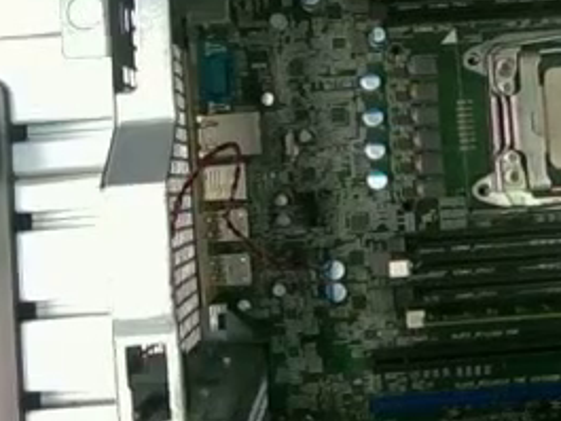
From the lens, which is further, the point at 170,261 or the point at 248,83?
the point at 248,83

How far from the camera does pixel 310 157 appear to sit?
14.03 inches

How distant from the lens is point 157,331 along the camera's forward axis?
0.210m

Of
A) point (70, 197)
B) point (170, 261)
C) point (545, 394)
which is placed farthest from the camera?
point (70, 197)

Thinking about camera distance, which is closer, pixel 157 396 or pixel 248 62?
pixel 157 396

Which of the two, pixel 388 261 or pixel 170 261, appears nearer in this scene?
pixel 170 261

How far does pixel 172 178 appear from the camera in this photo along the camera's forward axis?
21.7cm

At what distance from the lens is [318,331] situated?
359 millimetres

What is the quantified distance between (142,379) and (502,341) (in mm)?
190

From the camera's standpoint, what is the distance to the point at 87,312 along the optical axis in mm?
387

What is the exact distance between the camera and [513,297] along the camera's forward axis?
0.350m

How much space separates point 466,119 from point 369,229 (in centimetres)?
6.2

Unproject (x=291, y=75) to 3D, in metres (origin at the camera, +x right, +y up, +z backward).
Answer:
(0.005, 0.058, -0.356)

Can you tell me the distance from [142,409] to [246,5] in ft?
0.655

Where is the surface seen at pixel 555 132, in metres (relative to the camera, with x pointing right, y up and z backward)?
(0.115, 0.033, -0.341)

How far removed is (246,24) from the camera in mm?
357

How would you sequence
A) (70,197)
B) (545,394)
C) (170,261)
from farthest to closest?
(70,197) > (545,394) > (170,261)

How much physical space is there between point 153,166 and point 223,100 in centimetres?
14.3

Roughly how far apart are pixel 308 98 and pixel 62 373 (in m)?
0.164

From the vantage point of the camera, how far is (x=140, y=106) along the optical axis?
22.4 cm

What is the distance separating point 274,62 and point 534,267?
14.1cm

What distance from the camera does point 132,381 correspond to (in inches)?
8.35

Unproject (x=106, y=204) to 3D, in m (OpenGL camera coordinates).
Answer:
(-0.042, 0.002, -0.210)
